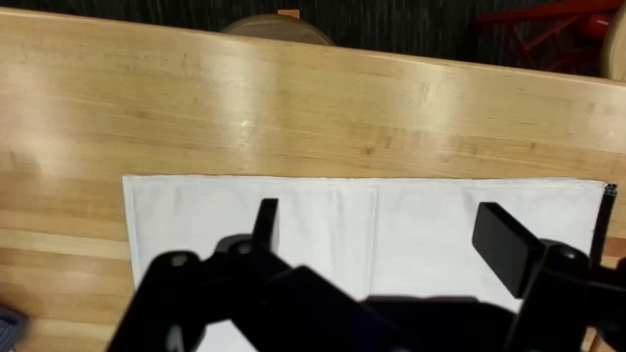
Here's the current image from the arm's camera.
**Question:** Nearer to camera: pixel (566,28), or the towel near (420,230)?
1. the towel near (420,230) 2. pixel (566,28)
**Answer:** 1

